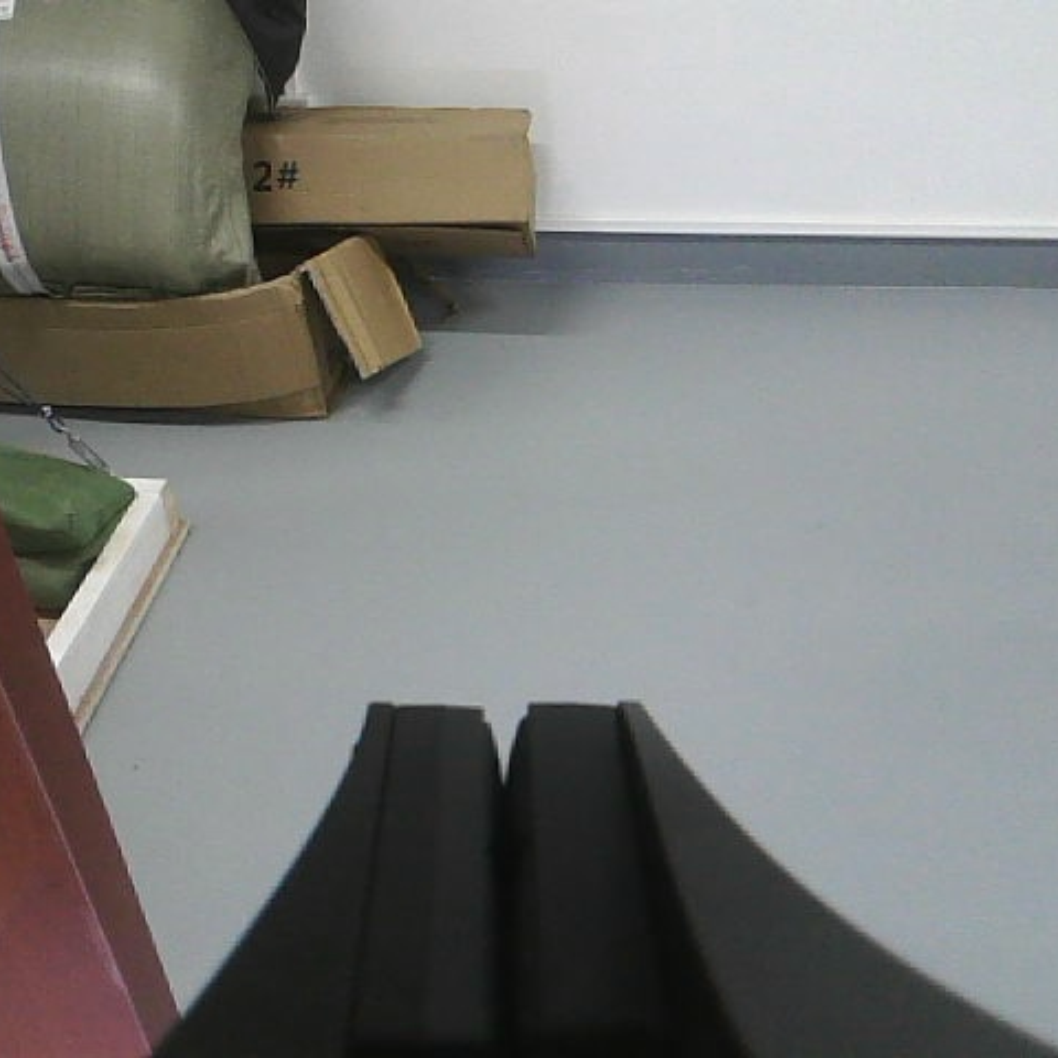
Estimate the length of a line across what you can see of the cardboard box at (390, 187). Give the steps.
Actual size ≈ 27.7 cm
Edges: (390, 109), (390, 252)
Apparent size = 252 − 109 = 143 px
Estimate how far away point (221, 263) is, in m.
1.705
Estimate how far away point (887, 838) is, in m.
1.192
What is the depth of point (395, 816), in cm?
10.4
